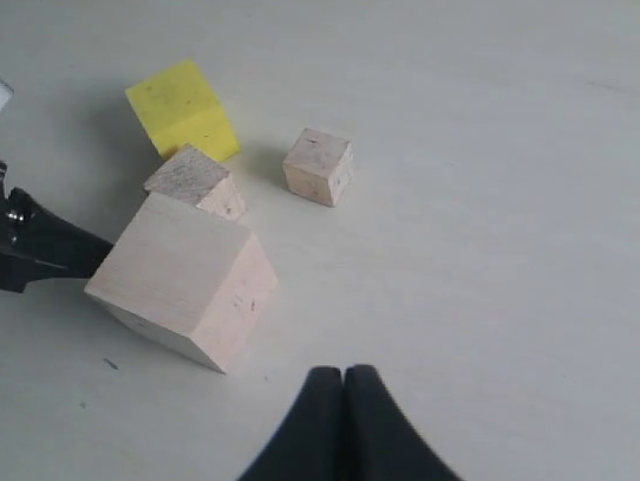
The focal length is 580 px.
**The smallest bare wood cube at (318, 164), left of the hand or right of it?
a. right
b. left**
b

**Left of the end effector or right of it, where's the large pale wood cube at (187, 277)?
a. left
b. right**
a

**From the tips of the fingers, how far forward along the approach axis is the large pale wood cube at (187, 277)?
a. 0.732 meters
b. 0.409 meters
c. 0.229 meters**
c

**Distance and direction, both horizontal and vertical, from the gripper's aim to the yellow cube at (178, 110)?
a. 0.119 meters to the right / 0.016 meters up
b. 0.119 meters to the left / 0.016 meters up**
b

